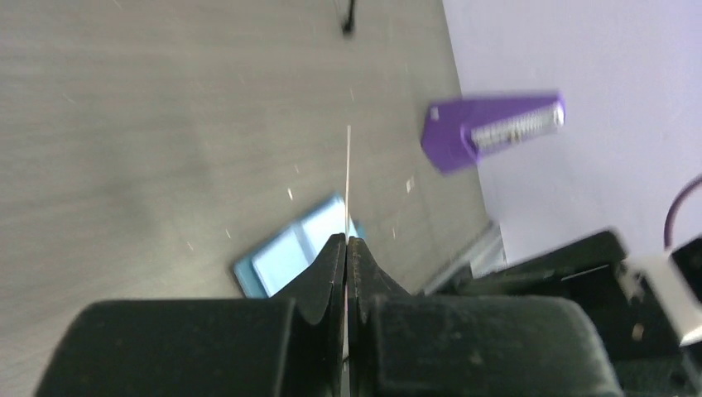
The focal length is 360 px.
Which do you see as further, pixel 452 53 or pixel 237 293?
pixel 452 53

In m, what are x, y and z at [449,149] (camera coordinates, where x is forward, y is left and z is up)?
(0.573, -0.159, 0.081)

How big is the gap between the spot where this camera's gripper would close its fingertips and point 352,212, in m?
0.288

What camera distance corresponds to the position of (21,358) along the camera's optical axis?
0.201 m

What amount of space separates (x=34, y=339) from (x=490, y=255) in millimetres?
731

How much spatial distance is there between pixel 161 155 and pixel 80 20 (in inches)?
4.02

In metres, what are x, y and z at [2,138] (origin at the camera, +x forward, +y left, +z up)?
(0.206, 0.202, 0.035)

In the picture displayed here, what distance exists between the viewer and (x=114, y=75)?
0.253m

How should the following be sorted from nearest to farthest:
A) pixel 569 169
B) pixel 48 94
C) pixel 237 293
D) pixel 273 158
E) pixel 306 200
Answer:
pixel 48 94, pixel 237 293, pixel 273 158, pixel 306 200, pixel 569 169

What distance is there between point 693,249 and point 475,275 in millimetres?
466

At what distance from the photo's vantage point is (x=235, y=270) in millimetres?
301

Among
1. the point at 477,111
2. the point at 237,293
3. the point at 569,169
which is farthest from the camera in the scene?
the point at 569,169

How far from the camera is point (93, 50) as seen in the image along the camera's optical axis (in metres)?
0.245

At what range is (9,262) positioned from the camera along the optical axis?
20.2cm

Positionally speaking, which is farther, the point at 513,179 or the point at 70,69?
the point at 513,179

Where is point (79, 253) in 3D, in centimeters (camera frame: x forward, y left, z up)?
(22.6, 17.4, -3.5)

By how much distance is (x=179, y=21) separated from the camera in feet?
0.964

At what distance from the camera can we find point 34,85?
0.719ft

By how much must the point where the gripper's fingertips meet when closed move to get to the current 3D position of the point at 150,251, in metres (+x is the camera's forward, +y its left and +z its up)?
(0.109, 0.143, -0.019)

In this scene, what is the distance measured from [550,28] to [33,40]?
2.444ft

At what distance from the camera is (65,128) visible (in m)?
0.228

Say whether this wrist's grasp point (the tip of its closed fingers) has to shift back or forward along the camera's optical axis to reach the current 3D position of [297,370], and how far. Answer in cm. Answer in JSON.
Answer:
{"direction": "back", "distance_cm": 10.9}

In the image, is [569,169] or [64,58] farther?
[569,169]

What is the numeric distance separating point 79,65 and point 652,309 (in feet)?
1.372

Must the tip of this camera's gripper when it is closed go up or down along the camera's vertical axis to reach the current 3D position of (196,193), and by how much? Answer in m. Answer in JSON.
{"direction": "up", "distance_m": 0.023}

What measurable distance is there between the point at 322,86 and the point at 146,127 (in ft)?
0.690

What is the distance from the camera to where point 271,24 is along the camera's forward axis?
0.370m
